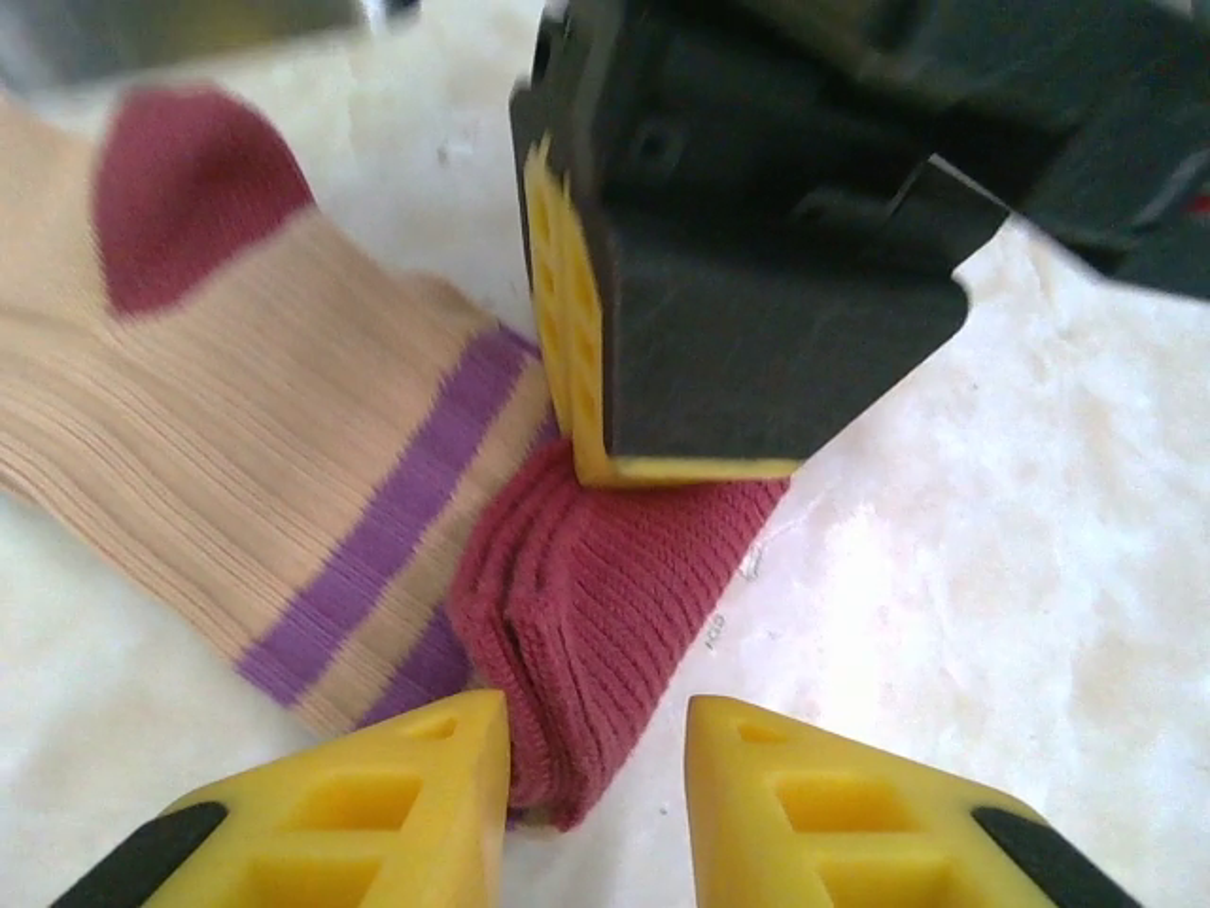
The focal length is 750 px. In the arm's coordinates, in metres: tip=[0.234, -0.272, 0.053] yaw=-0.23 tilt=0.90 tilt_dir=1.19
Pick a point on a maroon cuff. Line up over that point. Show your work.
Maroon cuff: at (605, 606)
Spot straight below the gripper: (577, 741)
Offset right in the picture ~ 0.005 m
Offset up in the picture ~ 0.022 m
Picture right, in the arm's axes = (cos(yaw), sin(yaw)) = (cos(-0.23), sin(-0.23)) = (0.974, -0.228)
Picture up, in the arm's axes = (-sin(yaw), cos(yaw)) = (0.228, 0.974)
Move = offset right * picture right + offset up * picture up = 0.005 * (0.974, -0.228) + 0.022 * (0.228, 0.974) = (0.010, 0.020) m
Goal = tip + move = (0.234, -0.272) + (0.010, 0.020) = (0.244, -0.252) m
Length of the move = sqrt(0.010**2 + 0.020**2) = 0.022 m
Lined up before the move (within 0.02 m)? 0.022 >= 0.02, so no
